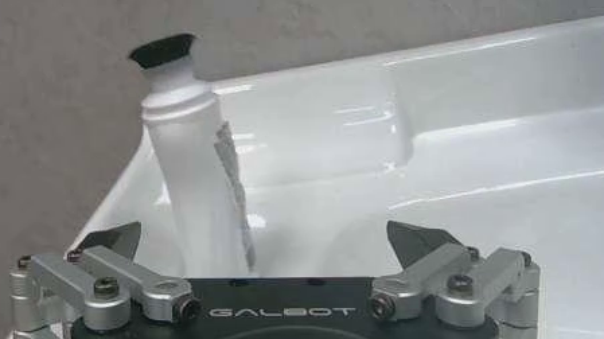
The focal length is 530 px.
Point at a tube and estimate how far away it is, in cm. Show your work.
Position in the image: (197, 171)
Endpoints: (160, 168), (234, 148)
Size in the image = sqrt((234 - 160)^2 + (168 - 148)^2) = 77 px
Actual size ≈ 3.8 cm
Distance = focal length * actual size / size in the image = 530 * 3.8 / 77 = 26.2 cm
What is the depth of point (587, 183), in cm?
34.0
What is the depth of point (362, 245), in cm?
33.0
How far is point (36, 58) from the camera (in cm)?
47.9
